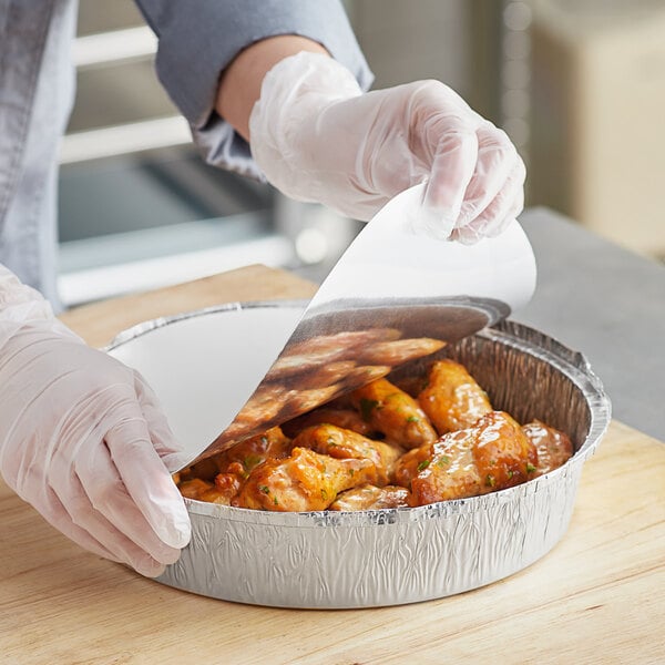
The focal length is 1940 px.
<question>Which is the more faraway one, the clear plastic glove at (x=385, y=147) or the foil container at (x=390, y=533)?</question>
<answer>the clear plastic glove</answer>
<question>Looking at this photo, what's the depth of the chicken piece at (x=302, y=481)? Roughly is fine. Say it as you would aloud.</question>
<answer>eighty-three centimetres</answer>
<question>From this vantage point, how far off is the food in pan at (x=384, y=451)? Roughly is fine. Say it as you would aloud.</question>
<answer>ninety centimetres</answer>
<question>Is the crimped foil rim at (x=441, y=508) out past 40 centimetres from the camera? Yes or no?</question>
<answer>yes</answer>
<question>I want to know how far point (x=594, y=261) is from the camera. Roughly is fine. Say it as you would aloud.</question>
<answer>one hundred twenty-three centimetres</answer>
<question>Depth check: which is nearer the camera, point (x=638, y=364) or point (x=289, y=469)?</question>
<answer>point (x=289, y=469)</answer>
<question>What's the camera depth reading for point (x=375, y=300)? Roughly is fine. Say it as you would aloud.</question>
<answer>eighty-three centimetres</answer>
